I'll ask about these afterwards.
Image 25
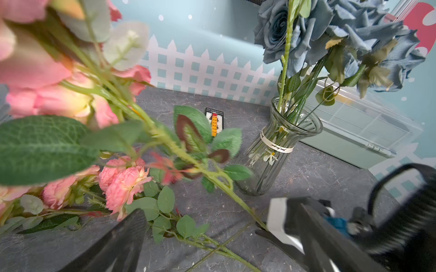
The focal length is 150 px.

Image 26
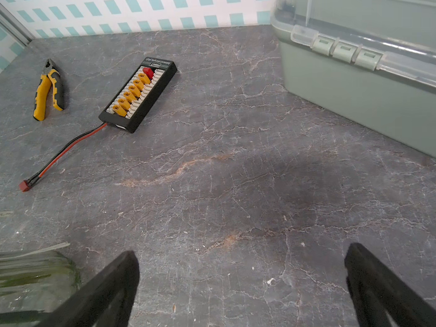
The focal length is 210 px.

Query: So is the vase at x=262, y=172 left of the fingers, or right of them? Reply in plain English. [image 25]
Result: It's right for the vase at x=262, y=172.
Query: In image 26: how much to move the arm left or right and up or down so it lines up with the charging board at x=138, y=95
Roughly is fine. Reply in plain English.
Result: Correction is 7 in to the left and 0 in up.
